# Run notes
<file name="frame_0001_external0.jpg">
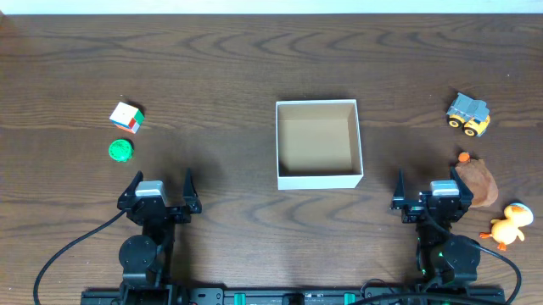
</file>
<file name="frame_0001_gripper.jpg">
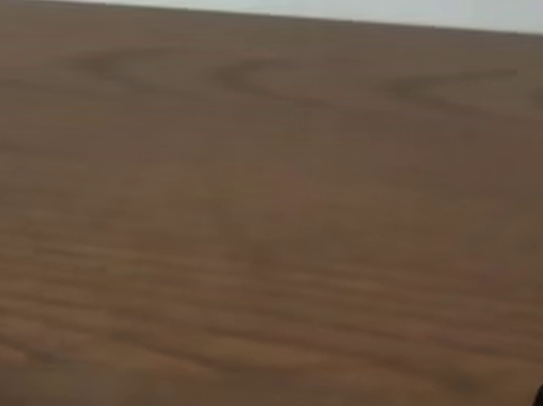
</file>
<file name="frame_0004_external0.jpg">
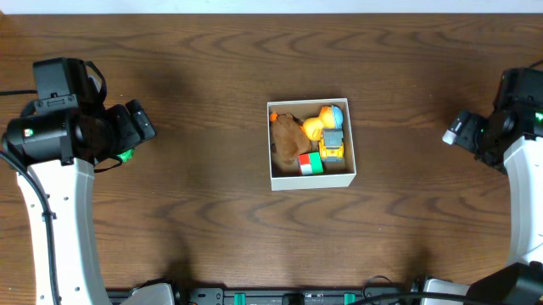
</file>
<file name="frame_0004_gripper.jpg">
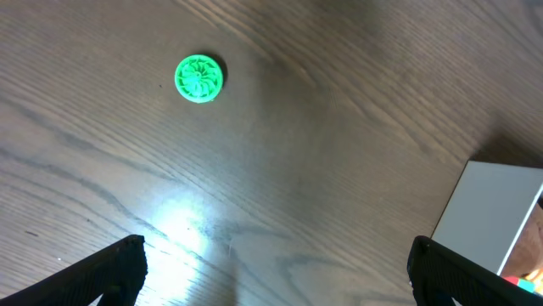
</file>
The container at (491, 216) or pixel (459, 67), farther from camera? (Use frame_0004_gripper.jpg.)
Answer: pixel (459, 67)
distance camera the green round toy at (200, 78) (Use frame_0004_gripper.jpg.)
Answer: ~302 mm
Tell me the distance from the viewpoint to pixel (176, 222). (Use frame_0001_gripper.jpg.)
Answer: ~401 mm
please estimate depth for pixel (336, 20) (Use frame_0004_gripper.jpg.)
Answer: ~341 mm
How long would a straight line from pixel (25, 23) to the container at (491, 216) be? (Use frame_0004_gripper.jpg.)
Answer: ~560 mm
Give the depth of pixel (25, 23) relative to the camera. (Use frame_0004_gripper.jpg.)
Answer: ~301 mm
